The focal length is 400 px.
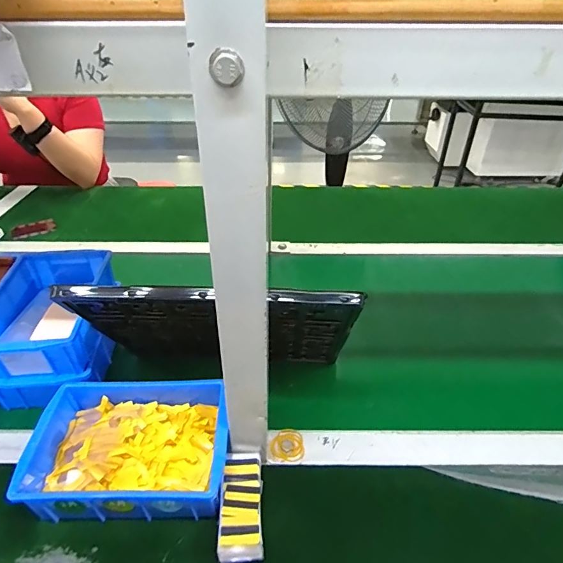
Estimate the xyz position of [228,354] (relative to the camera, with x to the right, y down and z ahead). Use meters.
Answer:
(-0.045, 0.062, 0.334)

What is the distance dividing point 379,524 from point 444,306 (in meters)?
0.374

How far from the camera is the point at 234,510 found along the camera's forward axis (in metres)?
0.380

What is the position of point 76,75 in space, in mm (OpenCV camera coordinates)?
(-126, -127, 244)

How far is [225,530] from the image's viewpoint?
0.366m

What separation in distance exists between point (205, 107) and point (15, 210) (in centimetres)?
95.9

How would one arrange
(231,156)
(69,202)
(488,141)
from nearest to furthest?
(231,156), (69,202), (488,141)

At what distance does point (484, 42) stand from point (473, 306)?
494 millimetres

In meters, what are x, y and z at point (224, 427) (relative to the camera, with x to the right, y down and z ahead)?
(-0.059, 0.151, 0.404)

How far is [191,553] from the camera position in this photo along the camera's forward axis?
0.375 m

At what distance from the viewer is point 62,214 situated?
95.5 centimetres

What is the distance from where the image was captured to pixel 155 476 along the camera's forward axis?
0.396 meters

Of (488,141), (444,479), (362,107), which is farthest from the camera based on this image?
(488,141)

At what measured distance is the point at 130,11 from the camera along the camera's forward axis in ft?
0.744

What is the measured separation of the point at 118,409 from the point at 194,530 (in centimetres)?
15.8

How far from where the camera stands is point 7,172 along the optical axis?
111.0cm

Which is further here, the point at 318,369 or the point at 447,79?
the point at 318,369

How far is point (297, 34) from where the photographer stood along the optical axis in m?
0.235

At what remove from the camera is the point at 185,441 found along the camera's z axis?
42.8 cm

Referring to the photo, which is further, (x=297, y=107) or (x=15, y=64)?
(x=297, y=107)

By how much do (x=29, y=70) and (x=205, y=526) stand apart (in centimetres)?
40.9

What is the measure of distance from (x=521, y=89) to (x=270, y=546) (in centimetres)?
43.0

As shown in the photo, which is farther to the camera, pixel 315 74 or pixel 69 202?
pixel 69 202
